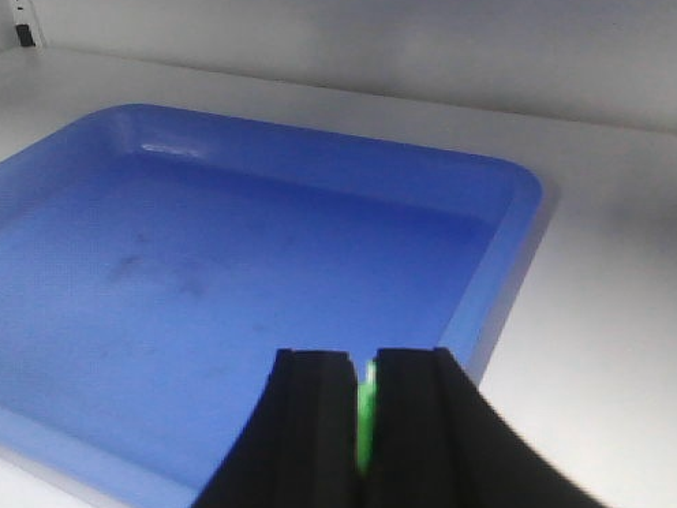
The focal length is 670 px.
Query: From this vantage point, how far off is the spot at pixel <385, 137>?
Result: 19.5 inches.
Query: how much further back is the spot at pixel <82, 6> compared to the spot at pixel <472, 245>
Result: 12.3 inches.
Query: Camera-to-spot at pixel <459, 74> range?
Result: 20.7 inches.
